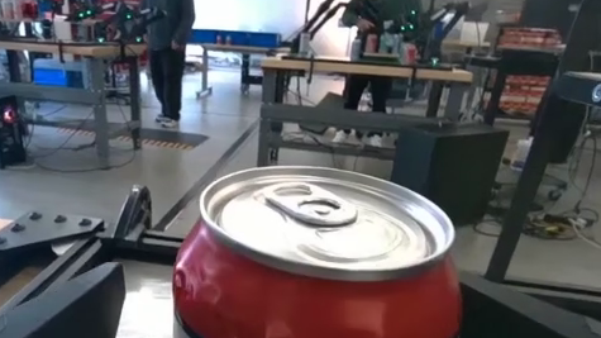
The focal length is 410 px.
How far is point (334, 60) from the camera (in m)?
2.454
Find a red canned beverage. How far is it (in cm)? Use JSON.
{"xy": [316, 282], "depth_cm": 7.5}
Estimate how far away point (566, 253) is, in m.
2.211
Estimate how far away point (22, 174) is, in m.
2.780
